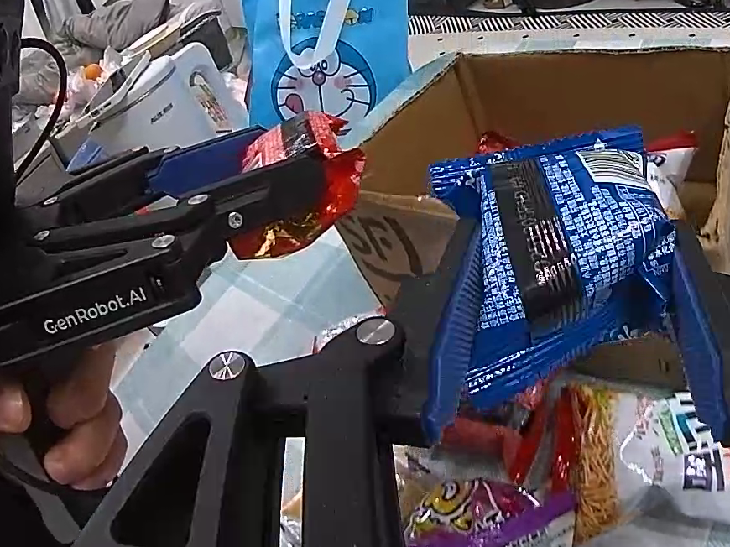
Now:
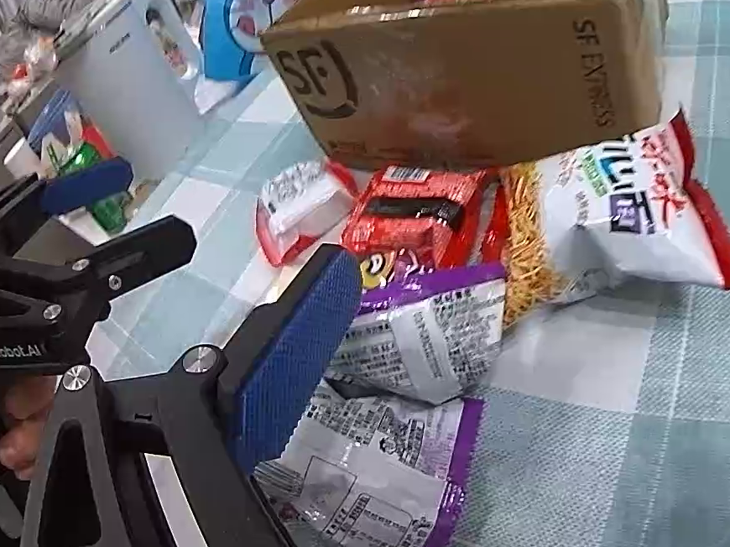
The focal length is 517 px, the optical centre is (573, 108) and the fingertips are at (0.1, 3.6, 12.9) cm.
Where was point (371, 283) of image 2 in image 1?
[449, 521]
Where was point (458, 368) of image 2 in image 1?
out of view
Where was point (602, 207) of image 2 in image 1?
[677, 467]
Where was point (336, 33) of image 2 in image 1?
[405, 216]
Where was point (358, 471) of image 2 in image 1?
out of view
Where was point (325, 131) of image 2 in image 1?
[382, 286]
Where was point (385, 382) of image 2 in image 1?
out of view
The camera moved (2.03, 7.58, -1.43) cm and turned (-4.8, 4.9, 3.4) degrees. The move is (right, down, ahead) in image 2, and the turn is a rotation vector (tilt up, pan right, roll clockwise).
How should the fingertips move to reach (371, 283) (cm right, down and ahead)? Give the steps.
Match in image 1: (449, 521)
Lens distortion: too large to triangulate
Estimated depth: about 16.2 cm
Right of the camera: about -7.0 cm
Down from the camera: about 6.1 cm
Offset = (right, down, depth) - fingertips = (-7.0, 6.1, 16.2) - (0.1, 3.6, 12.9) = (-7.1, 2.5, 3.3) cm
Between the fingers? no
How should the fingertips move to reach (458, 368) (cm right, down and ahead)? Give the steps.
Match in image 1: out of view, so can't triangulate
Estimated depth: about 14.5 cm
Right of the camera: about -3.6 cm
Down from the camera: about 8.2 cm
Offset = (right, down, depth) - fingertips = (-3.6, 8.2, 14.5) - (0.1, 3.6, 12.9) = (-3.7, 4.6, 1.6) cm
Between the fingers? no
